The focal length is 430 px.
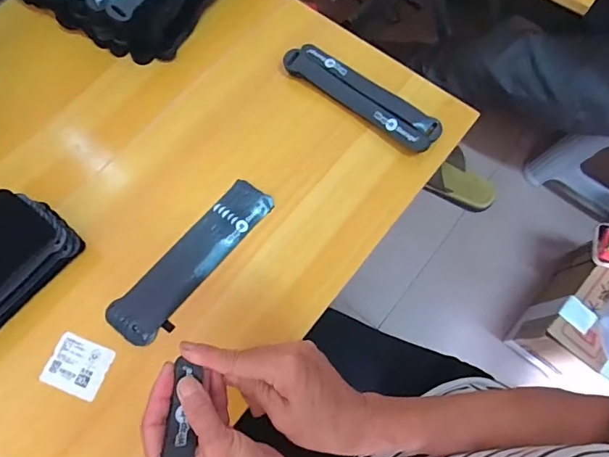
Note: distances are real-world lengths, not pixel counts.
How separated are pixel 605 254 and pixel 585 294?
0.080 meters

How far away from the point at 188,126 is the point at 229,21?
6.36 inches

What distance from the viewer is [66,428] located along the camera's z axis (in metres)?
0.393

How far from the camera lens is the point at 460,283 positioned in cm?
92.9

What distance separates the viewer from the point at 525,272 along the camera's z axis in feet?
3.146

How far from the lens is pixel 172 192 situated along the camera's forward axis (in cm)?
48.2

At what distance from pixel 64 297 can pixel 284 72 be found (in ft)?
1.162

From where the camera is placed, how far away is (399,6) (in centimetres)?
114.9

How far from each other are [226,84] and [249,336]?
300 millimetres

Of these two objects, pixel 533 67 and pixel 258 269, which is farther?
pixel 533 67

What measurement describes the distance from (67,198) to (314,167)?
0.278 m

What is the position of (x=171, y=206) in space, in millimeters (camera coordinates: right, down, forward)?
(-149, -25, 478)

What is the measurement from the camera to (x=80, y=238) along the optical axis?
460 mm

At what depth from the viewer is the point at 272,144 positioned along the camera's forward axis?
1.612 ft

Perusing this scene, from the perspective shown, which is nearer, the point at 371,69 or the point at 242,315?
the point at 242,315

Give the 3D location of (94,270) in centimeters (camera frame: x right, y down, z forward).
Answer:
(-22.3, 4.5, 45.4)

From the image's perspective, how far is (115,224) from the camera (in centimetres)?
47.3

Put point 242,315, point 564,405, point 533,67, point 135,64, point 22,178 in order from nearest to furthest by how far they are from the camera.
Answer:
point 564,405 < point 242,315 < point 22,178 < point 135,64 < point 533,67

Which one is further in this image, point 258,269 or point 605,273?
point 605,273

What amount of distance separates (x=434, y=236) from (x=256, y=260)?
0.597 meters

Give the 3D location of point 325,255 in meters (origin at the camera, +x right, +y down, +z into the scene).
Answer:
(0.022, 0.029, 0.446)

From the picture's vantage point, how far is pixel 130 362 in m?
0.414

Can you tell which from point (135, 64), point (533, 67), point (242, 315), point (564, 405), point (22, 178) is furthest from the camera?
point (533, 67)
